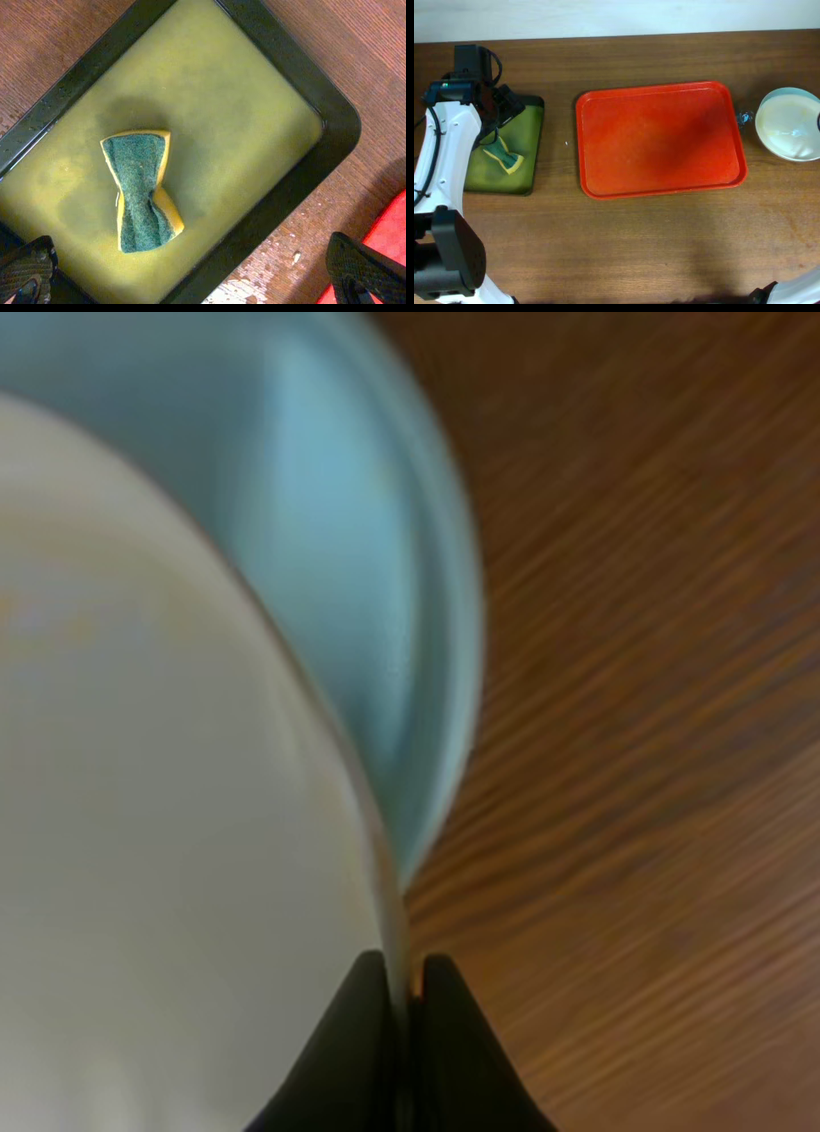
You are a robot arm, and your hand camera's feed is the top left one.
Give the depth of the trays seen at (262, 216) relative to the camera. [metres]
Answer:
Around 0.230m.
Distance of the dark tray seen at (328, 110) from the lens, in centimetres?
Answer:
Around 23.8cm.
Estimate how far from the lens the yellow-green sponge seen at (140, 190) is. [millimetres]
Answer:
Around 206mm.
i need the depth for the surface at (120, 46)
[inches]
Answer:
Around 8.3in.
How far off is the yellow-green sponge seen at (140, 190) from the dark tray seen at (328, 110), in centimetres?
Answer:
Around 17.0cm.
